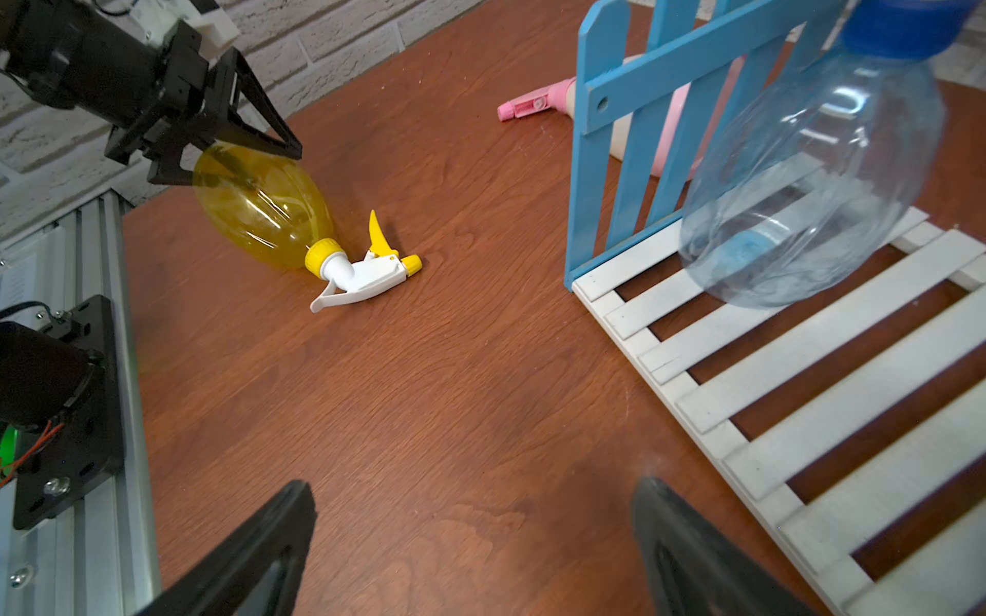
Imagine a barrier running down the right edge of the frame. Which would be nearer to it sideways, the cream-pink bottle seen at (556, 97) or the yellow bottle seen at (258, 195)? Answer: the cream-pink bottle
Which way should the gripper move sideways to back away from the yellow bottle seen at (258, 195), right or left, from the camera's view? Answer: right
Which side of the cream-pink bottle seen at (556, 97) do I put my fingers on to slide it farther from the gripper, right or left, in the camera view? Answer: left
